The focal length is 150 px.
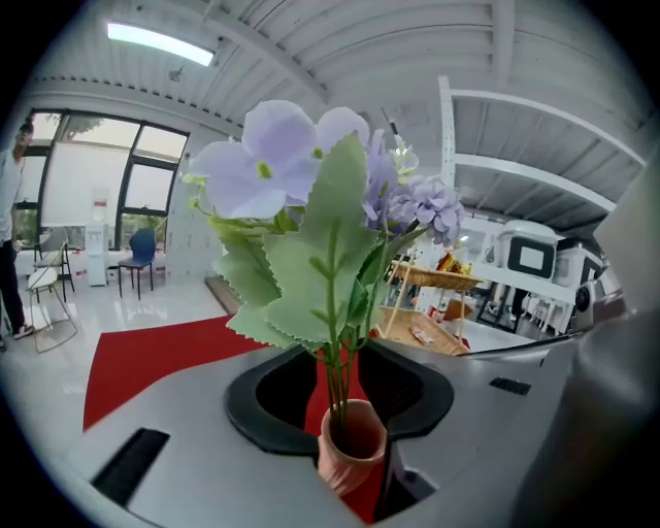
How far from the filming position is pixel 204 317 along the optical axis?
1325 millimetres

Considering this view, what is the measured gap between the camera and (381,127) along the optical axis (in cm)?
402.1

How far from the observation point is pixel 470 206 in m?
0.83

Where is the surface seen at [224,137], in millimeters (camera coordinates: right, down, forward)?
(-1990, -2280, 2014)

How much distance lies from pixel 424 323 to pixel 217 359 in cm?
55.0

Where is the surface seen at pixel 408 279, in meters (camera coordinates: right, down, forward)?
(0.167, 0.038, 0.330)

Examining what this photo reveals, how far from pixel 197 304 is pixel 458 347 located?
7.473 feet

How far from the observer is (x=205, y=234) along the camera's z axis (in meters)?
1.97

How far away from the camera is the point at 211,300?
1.66 m

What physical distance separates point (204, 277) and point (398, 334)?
2.80 m

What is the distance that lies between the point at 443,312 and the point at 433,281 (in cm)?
54.0

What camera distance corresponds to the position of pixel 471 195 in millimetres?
685

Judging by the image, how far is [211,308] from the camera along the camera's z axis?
150.7 centimetres

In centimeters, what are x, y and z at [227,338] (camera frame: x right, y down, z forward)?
(-22.6, 16.0, 27.4)

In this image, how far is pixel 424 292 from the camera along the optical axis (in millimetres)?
550

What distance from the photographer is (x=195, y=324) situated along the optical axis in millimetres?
278
